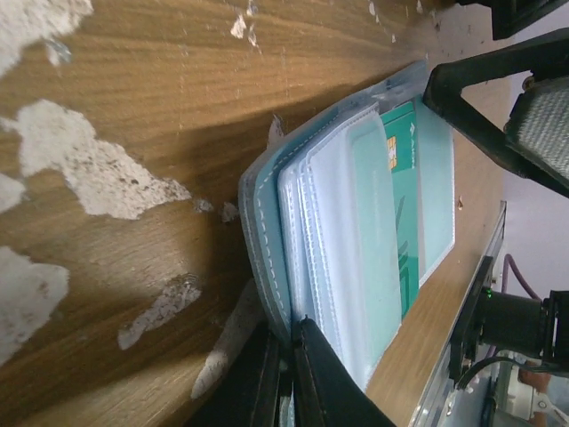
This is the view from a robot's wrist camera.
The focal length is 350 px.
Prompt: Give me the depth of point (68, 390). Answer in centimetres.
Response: about 5.7 cm

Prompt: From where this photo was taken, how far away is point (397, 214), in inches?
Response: about 5.2 in

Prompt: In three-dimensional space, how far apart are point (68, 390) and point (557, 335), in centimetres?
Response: about 43.1 cm

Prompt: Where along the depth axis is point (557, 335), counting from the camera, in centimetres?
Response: about 34.4 cm

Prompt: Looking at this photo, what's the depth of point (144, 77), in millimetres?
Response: about 61 mm

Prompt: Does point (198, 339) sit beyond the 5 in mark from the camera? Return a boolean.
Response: false

